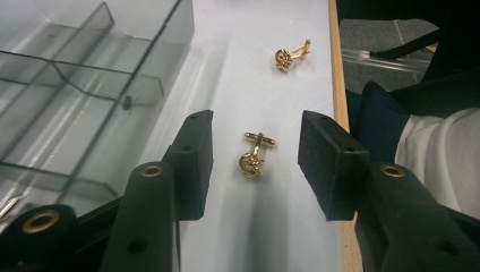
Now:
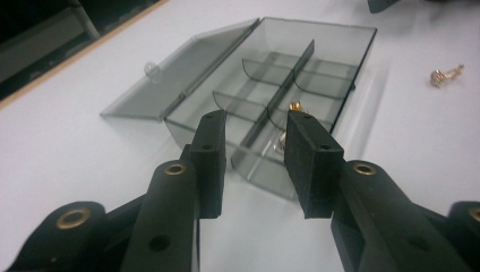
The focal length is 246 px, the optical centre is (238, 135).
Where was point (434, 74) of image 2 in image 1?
[278, 54]
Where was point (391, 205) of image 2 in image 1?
on the gripper
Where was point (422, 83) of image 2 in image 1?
[267, 67]
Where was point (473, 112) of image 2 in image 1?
[323, 108]
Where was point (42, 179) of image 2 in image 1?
out of view
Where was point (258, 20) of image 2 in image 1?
out of view
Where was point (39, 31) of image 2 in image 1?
out of view
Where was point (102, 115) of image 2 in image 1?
out of view
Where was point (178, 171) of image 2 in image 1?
on the gripper
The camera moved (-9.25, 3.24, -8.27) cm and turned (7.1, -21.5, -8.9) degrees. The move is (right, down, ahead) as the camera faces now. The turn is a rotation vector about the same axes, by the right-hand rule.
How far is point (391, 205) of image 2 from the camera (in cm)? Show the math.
In image 1: it moves with the camera, so can't triangulate
Estimated depth ≈ 6.0 cm
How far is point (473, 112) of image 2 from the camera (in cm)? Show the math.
In image 1: (323, 108)
Lens distortion: small
Without the rotation = (323, 108) rotated by (-7.1, 21.5, 8.9) degrees = (449, 161)
Parallax in y = 161 - 112 = 49 px
Pixels from centre = 161 - 135 = 26 px
Depth = (focal length · move down - pixels from centre · move ahead) / parallax = (246 · 3.24 - 26 · (-8.27)) / 49 = (797.04 - (-215.02)) / 49 = 1012.06 / 49 = 20.7 cm
